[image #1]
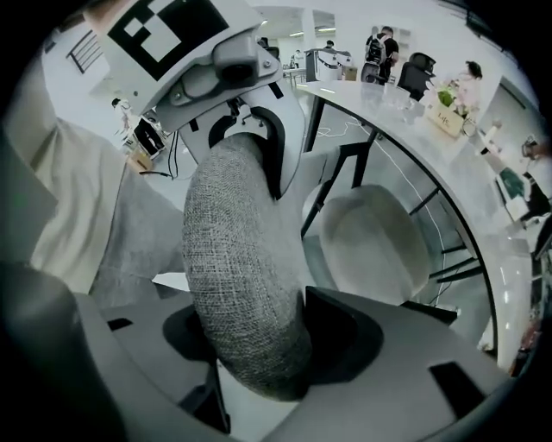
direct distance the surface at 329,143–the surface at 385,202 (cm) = 118
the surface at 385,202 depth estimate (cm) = 41
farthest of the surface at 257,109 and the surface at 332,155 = surface at 332,155
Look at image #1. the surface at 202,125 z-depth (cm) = 9
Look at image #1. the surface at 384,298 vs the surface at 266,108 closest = surface at 266,108
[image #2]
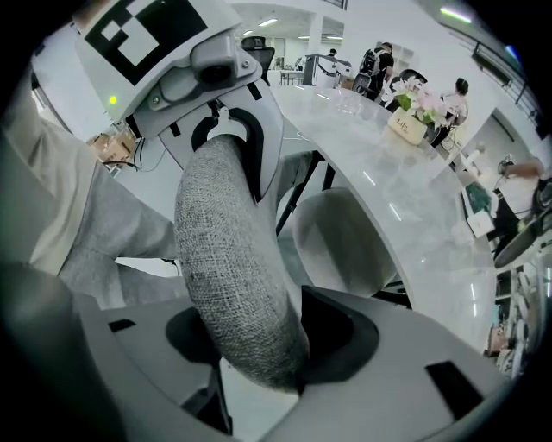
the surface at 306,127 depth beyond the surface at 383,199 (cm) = 7
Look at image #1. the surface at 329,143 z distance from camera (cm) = 126
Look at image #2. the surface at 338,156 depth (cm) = 19
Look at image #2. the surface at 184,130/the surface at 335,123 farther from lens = surface at 335,123
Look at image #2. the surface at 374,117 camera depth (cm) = 32
